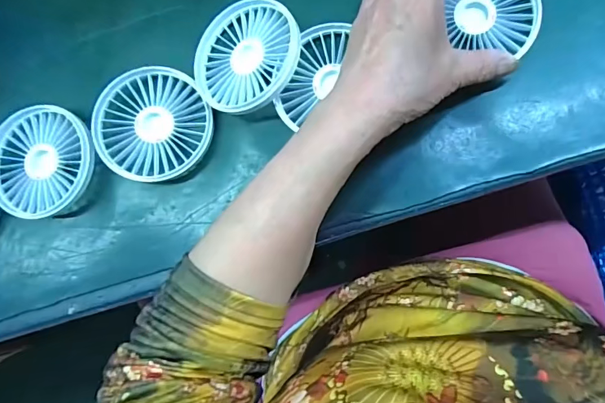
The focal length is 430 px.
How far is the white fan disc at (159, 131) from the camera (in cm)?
33.2
